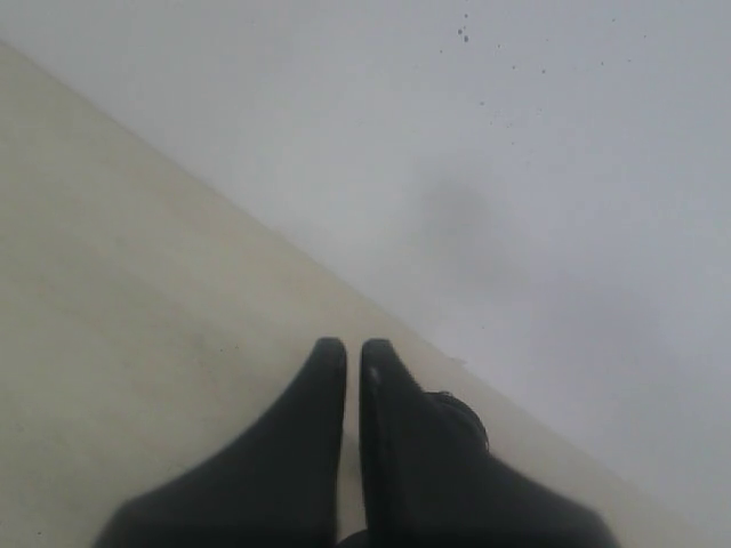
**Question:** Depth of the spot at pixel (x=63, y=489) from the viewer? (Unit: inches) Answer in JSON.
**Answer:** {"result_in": 12.1}

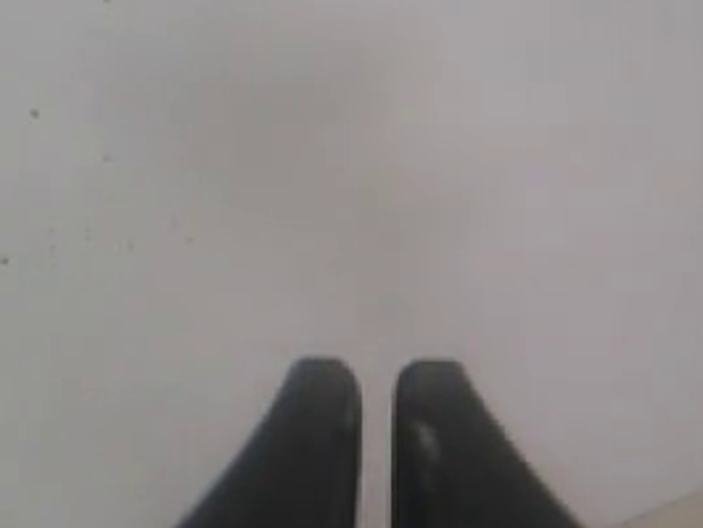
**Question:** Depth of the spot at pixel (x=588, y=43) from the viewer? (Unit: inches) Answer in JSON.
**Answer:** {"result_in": 28.8}

